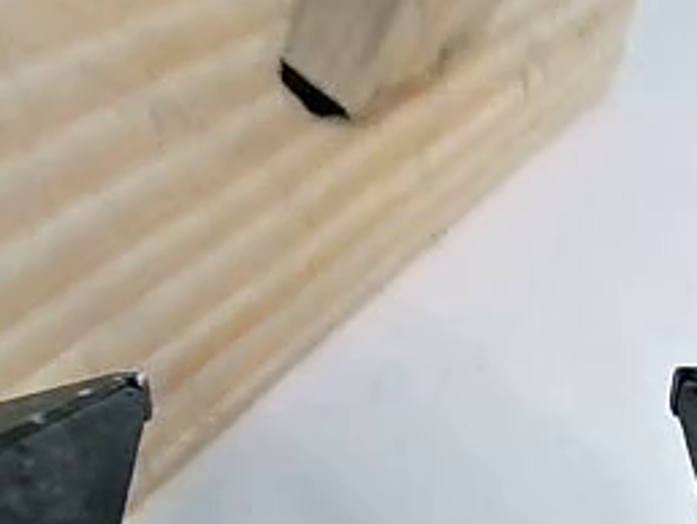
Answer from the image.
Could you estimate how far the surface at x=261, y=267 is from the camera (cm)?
Approx. 13.9 cm.
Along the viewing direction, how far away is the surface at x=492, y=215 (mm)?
Approx. 162 mm.
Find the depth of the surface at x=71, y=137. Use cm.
Approx. 14.7 cm.
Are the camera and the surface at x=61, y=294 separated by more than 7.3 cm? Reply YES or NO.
YES.
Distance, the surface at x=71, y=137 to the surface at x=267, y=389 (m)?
Approx. 0.054 m.
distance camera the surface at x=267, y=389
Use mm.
Approx. 144 mm.
